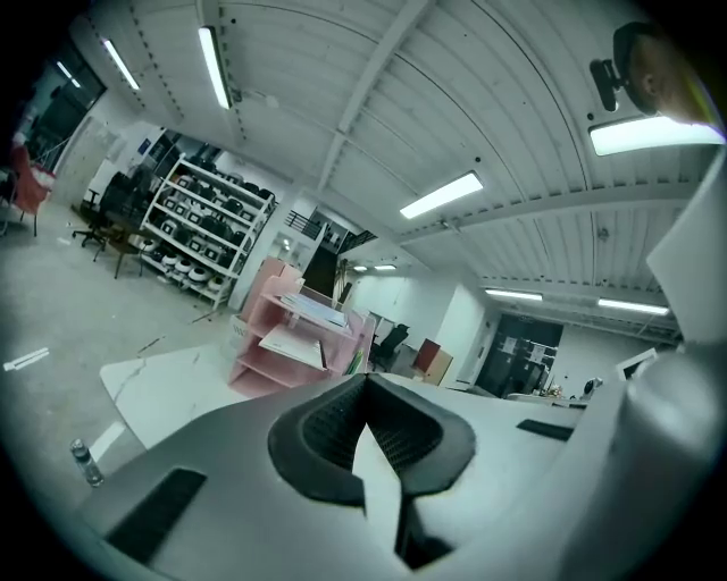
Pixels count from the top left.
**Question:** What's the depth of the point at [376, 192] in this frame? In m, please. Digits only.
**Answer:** 2.71

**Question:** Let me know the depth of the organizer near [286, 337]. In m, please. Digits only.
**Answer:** 0.41

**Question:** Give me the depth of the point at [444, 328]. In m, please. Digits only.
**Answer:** 3.32

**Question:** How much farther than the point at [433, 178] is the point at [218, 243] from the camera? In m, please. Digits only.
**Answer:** 0.33

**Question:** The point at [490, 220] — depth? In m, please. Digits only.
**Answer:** 1.82

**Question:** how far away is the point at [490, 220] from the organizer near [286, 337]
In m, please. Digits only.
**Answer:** 2.51

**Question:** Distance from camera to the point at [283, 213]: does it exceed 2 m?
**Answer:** yes

